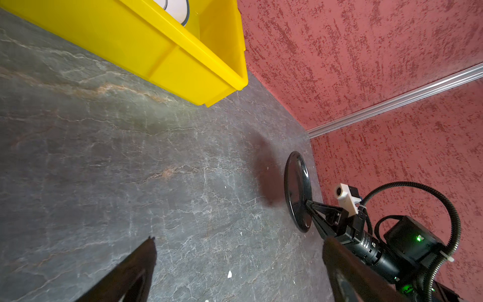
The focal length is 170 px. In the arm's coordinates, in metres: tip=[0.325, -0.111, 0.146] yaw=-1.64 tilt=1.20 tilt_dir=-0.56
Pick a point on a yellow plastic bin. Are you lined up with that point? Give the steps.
Yellow plastic bin: at (190, 59)
Where the gripper would land if lowered vertically: (132, 249)
Offset right in the image ≈ -0.020 m (as if seen from straight overhead; perspective puts the point's pixel right of the landing spot)
Offset up in the image ≈ 0.183 m
Image right, in the arm's axes = (cos(yaw), sin(yaw)) = (cos(-1.64), sin(-1.64)) = (-0.069, -0.998)
Image up, in the arm's axes = (-sin(yaw), cos(yaw)) = (0.998, -0.069)
Move = offset right × image right + offset up × image up = -0.020 × (-0.069, -0.998) + 0.183 × (0.998, -0.069) = (0.184, 0.007) m
New position = tip + move = (0.325, -0.111) + (0.184, 0.007) = (0.509, -0.104) m
Distance to move = √(0.184² + 0.007²) = 0.184 m
Lined up (within 0.02 m)? 0.184 ≥ 0.02, so no
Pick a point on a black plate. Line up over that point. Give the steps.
Black plate: at (297, 187)
Where the gripper would land if lowered vertically: (132, 249)
Offset right in the image ≈ 0.290 m
Offset up in the image ≈ 0.112 m
Image right, in the arm's axes = (cos(yaw), sin(yaw)) = (cos(-1.64), sin(-1.64)) = (-0.069, -0.998)
Image up, in the arm's axes = (-sin(yaw), cos(yaw)) = (0.998, -0.069)
Move = offset right × image right + offset up × image up = 0.290 × (-0.069, -0.998) + 0.112 × (0.998, -0.069) = (0.092, -0.297) m
New position = tip + move = (0.325, -0.111) + (0.092, -0.297) = (0.417, -0.408) m
Distance to move = √(0.092² + (-0.297)²) = 0.311 m
Lined up before the move (within 0.02 m)? 0.311 ≥ 0.02, so no
